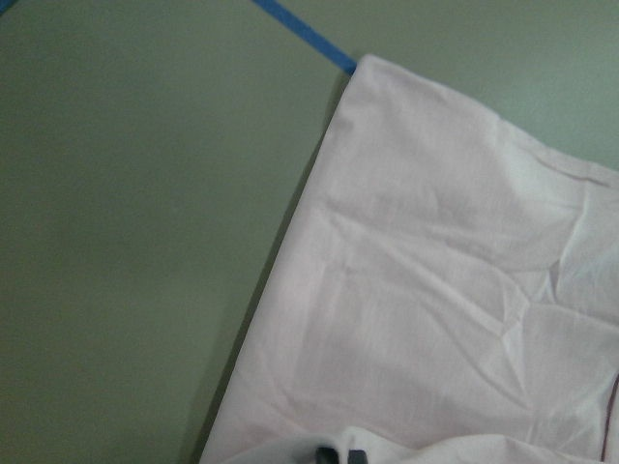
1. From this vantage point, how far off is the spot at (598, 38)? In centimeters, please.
Maybe 34.2cm.
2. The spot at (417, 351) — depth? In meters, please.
Maybe 0.273m.
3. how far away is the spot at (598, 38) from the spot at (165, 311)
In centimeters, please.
It comes to 36.9cm.
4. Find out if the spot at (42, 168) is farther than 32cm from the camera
no
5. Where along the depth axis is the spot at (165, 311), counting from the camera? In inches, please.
Around 9.7in.
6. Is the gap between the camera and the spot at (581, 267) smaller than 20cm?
no
